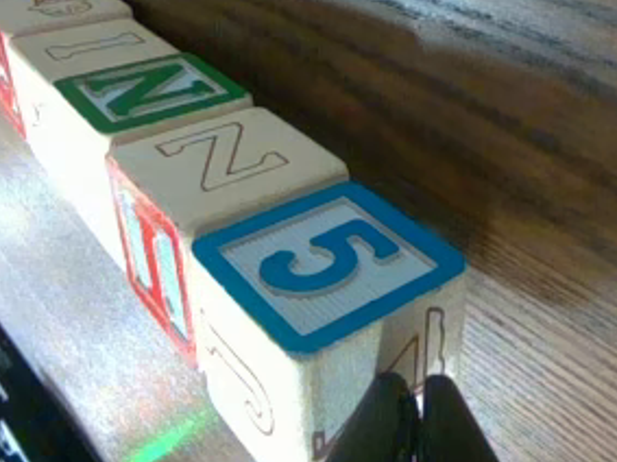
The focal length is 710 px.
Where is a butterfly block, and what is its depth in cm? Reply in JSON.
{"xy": [323, 269], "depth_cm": 10.0}
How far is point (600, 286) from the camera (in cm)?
10.3
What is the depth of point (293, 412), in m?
0.092
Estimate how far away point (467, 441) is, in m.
0.072
